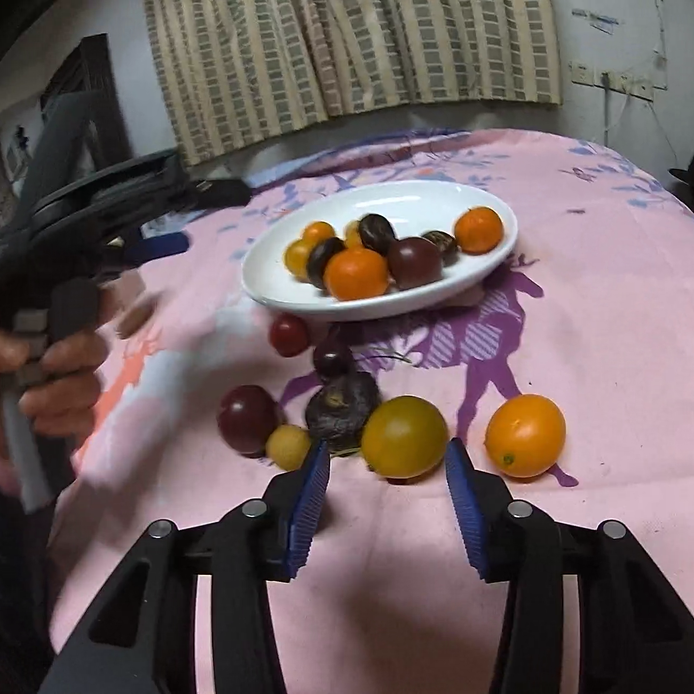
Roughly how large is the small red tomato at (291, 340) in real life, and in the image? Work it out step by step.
True size ≈ 3.2 cm
Endpoints: (280, 314), (298, 355)
Apparent size = √((298 − 280)² + (355 − 314)²) = 45 px
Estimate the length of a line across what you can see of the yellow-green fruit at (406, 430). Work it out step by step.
True size ≈ 3.9 cm
Endpoints: (393, 479), (416, 396)
Apparent size = √((416 − 393)² + (479 − 396)²) = 86 px
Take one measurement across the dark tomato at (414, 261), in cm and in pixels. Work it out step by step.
True size ≈ 3.8 cm
Endpoints: (390, 270), (441, 253)
Apparent size = √((441 − 390)² + (270 − 253)²) = 54 px
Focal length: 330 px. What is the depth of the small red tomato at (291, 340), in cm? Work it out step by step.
Distance = focal length × true size / apparent size = 330 × 3.2 / 45 = 23.5 cm
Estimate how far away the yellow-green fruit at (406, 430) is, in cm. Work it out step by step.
Distance = focal length × true size / apparent size = 330 × 3.9 / 86 = 15.0 cm
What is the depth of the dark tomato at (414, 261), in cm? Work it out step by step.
Distance = focal length × true size / apparent size = 330 × 3.8 / 54 = 23.2 cm
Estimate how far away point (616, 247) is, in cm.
25.1
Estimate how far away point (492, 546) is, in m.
0.068
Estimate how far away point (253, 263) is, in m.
0.290
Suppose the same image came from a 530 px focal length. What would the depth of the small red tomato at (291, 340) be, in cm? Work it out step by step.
Distance = focal length × true size / apparent size = 530 × 3.2 / 45 = 37.7 cm
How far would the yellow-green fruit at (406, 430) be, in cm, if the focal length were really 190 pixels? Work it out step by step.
Distance = focal length × true size / apparent size = 190 × 3.9 / 86 = 8.6 cm
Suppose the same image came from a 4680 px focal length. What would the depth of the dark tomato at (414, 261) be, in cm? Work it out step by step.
Distance = focal length × true size / apparent size = 4680 × 3.8 / 54 = 329.3 cm
